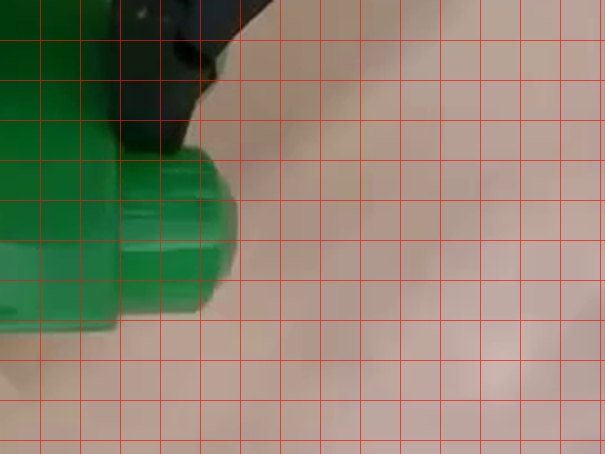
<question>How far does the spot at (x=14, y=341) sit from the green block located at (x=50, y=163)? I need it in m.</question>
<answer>0.195 metres</answer>
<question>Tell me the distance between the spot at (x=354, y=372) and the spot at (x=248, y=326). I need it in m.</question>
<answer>0.041 metres</answer>
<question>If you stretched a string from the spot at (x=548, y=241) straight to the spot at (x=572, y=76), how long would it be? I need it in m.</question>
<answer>0.057 metres</answer>
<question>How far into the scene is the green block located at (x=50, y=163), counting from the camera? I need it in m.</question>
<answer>0.095 metres</answer>
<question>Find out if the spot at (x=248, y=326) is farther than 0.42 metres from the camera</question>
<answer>No</answer>
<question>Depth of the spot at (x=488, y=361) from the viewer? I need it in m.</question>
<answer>0.255 metres</answer>
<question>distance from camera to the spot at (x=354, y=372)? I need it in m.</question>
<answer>0.257 metres</answer>
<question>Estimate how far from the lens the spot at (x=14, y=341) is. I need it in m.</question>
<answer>0.266 metres</answer>
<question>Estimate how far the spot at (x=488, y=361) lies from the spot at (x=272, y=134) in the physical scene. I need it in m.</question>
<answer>0.108 metres</answer>
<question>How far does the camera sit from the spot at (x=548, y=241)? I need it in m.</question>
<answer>0.257 metres</answer>
